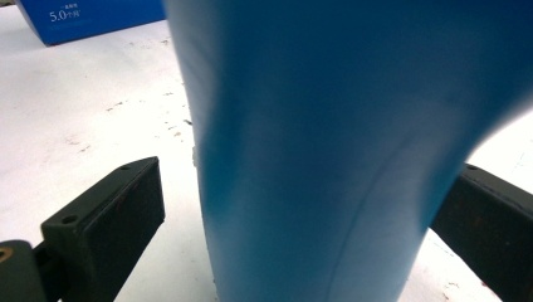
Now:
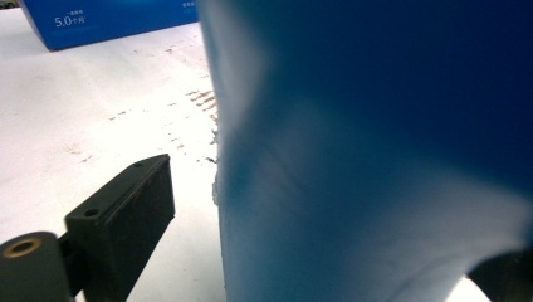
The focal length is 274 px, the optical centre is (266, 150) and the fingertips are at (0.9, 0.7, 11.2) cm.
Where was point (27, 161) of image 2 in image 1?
[26, 153]
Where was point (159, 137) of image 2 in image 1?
[155, 126]
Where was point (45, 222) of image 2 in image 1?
[45, 210]
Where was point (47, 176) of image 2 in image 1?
[46, 167]
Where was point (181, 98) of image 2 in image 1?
[178, 88]
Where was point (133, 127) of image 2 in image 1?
[131, 117]
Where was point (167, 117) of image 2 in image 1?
[164, 106]
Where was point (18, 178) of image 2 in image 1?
[17, 168]
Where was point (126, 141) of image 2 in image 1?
[123, 131]
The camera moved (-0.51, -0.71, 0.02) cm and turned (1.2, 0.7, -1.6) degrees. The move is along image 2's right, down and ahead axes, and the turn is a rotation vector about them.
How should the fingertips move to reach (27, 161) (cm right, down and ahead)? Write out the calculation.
Match in image 1: (26, 153)
Lens distortion: small
Corrected for the turn = (26, 153) rotated by (-1.2, -0.7, 1.6) degrees = (20, 152)
Shift in y = 152 - 161 = -9 px, too small to triangulate
Depth by eye ≈ 20.0 cm
Right of the camera ≈ -17.6 cm
Down from the camera ≈ 0.8 cm
From the fingertips = (right, down, depth) - fingertips = (-17.6, 0.8, 20.0) - (0.9, 0.7, 11.2) = (-18.5, 0.1, 8.8) cm
Between the fingers? no
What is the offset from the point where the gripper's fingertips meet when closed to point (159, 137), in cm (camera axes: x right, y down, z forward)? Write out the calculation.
Match in image 1: (155, 126)
Lens distortion: small
Corrected for the turn = (155, 126) rotated by (-1.2, -0.7, 1.6) degrees = (152, 129)
Shift in y = 129 - 137 = -8 px, too small to triangulate
Depth by eye ≈ 22.5 cm
Right of the camera = (x - centre x) × depth / focal length = (159 - 266) × 22.5 / 274 = -8.8 cm
Down from the camera = (y - centre y) × depth / focal length = (137 - 150) × 22.5 / 274 = -1.1 cm
From the fingertips = (right, down, depth) - fingertips = (-8.8, -1.1, 22.5) - (0.9, 0.7, 11.2) = (-9.7, -1.8, 11.3) cm
Between the fingers? no
